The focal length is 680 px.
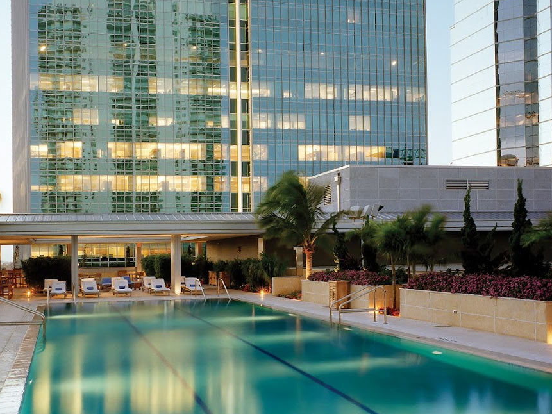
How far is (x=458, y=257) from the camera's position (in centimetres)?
2885

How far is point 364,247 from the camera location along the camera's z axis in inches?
859

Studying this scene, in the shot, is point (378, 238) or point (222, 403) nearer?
point (222, 403)

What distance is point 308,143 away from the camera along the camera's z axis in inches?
2871

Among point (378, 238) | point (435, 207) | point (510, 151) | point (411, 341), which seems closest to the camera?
point (411, 341)

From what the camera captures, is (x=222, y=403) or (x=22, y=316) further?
(x=22, y=316)

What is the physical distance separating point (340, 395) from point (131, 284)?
22.9 metres

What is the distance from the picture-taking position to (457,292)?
15341 millimetres

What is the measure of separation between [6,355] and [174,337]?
13.5 feet

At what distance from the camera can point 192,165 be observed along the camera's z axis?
7106 cm

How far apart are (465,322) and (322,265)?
621 inches

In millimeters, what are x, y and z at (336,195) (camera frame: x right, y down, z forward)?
(2878, -536, 32220)

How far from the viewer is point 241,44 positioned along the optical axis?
7248cm

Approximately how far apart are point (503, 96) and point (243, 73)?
88.1ft

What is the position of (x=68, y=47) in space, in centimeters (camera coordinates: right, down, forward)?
(-2076, -1599, 6766)

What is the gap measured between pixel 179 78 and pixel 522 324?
2405 inches

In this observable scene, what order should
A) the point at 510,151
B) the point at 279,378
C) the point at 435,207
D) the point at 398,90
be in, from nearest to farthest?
the point at 279,378
the point at 435,207
the point at 510,151
the point at 398,90

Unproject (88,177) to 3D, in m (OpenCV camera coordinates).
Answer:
(-18.95, -2.96, 68.61)

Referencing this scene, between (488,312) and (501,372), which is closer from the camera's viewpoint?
(501,372)

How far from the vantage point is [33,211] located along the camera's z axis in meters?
67.9

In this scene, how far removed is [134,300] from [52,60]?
47.7 metres

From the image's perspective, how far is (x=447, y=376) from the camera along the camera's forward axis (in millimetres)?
10501

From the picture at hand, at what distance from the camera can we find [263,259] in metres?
28.4
